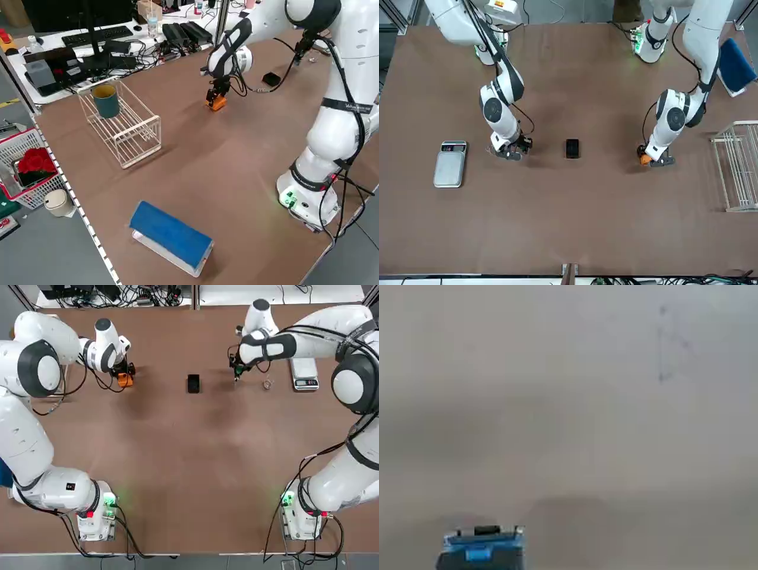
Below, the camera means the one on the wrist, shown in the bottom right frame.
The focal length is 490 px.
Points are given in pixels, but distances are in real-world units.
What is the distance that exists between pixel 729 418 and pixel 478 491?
0.120 metres

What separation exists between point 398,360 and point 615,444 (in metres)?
0.107

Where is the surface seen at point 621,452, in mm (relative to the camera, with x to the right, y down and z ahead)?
(24, 12, 233)

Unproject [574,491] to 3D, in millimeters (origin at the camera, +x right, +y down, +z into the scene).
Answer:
(2, 30, 235)

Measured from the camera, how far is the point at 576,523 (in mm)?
238

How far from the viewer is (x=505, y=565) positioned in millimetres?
156

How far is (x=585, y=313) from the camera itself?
22.2 centimetres

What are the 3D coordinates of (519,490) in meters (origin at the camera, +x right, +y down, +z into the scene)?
(-0.024, 0.030, 0.233)

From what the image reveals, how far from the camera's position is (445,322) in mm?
219

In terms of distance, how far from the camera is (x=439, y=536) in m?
0.235

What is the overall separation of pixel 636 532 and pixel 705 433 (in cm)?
5.6

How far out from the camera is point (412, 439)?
227mm

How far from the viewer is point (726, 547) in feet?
0.797

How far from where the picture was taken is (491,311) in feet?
0.720

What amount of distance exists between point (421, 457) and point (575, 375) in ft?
0.269

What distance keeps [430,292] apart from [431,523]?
0.359 feet

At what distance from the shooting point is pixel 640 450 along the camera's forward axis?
233 mm

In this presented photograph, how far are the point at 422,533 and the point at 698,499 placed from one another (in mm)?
133
